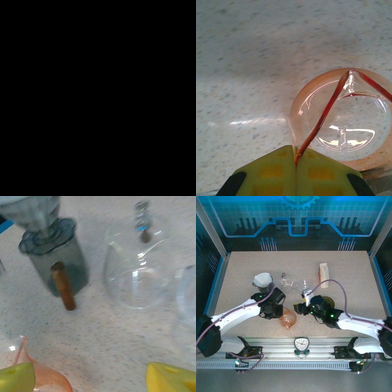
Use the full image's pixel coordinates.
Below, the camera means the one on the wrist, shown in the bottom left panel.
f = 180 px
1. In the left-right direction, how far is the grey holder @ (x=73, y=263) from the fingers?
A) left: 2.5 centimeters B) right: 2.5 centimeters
A
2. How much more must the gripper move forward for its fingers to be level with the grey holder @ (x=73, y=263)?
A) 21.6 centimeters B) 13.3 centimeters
A
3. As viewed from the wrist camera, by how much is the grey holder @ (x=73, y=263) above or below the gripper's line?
up: 0.7 centimeters
